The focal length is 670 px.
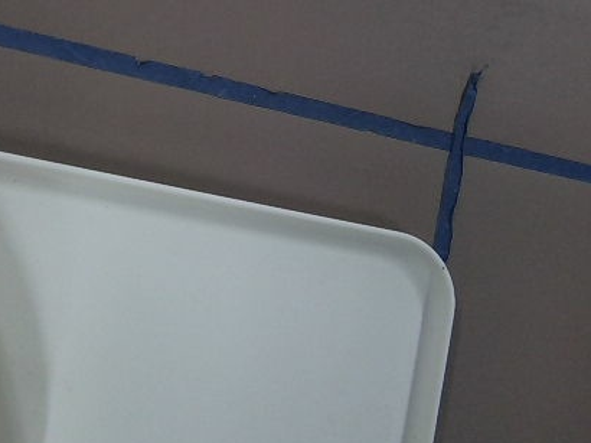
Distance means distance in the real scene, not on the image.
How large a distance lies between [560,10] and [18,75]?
0.918 ft

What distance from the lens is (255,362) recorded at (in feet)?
1.052

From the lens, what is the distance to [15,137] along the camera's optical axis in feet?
0.965

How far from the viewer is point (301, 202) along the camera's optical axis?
327 mm

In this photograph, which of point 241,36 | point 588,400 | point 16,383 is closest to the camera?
point 16,383

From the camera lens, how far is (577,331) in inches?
14.36

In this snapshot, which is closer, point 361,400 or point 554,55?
point 361,400

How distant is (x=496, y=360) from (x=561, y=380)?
0.129 ft

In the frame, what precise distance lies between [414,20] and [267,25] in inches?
3.04

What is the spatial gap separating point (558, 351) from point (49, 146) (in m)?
0.276

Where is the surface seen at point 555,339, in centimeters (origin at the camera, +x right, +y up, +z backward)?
(13.6, -6.2, -36.2)

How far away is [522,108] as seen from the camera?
355mm

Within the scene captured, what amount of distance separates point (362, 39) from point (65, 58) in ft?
0.472

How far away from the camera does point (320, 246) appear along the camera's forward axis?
0.327 meters

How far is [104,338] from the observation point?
304 mm

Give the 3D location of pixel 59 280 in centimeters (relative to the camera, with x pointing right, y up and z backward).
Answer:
(-10.5, -2.6, -29.9)

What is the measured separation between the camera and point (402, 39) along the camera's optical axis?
33.8 centimetres

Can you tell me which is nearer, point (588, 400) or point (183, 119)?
point (183, 119)

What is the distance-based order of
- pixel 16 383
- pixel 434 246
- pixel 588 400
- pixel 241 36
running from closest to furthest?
pixel 16 383
pixel 241 36
pixel 434 246
pixel 588 400

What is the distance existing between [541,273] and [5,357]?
0.873 ft

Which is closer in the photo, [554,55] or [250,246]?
[250,246]

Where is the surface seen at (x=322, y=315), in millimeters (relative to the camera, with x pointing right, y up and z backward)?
(13, -45, -328)

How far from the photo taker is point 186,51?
31.2 cm
